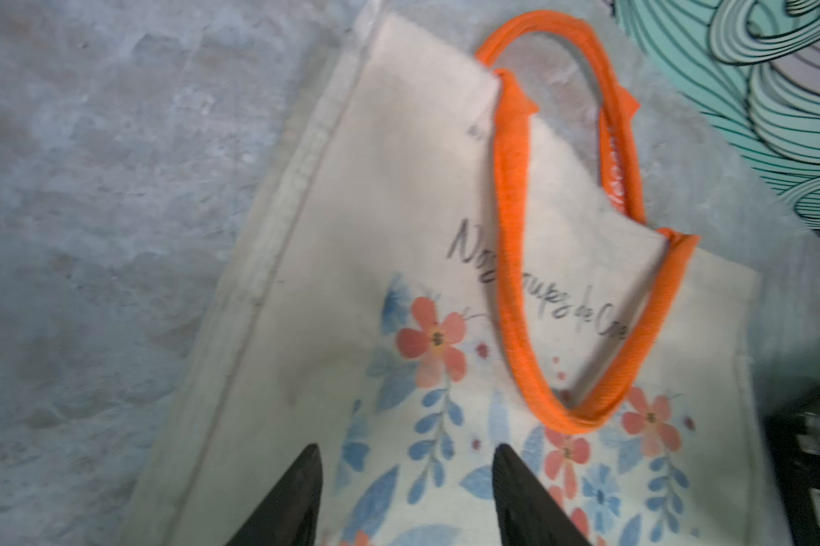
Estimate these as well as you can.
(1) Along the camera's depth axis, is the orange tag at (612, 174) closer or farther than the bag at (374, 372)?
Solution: Farther.
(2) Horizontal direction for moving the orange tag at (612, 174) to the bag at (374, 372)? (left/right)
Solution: Left.
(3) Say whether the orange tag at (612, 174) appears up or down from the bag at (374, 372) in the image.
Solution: Up.
